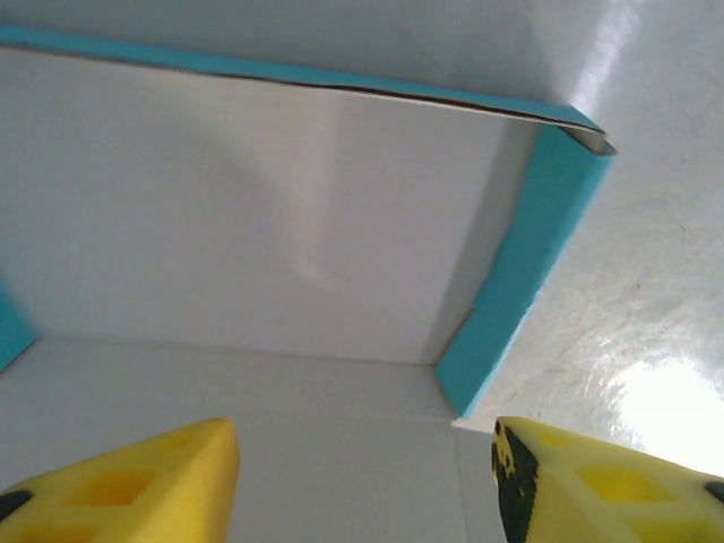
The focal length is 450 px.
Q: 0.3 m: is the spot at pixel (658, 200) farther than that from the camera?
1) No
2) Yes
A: 1) No
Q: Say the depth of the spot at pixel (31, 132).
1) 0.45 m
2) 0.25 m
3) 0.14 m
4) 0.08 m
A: 3) 0.14 m
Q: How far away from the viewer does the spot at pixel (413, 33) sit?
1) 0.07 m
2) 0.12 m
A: 2) 0.12 m
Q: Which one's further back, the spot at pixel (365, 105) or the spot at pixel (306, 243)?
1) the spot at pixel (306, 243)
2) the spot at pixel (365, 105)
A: 1) the spot at pixel (306, 243)
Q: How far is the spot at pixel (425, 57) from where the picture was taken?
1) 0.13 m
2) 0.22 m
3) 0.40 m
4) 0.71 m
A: 1) 0.13 m
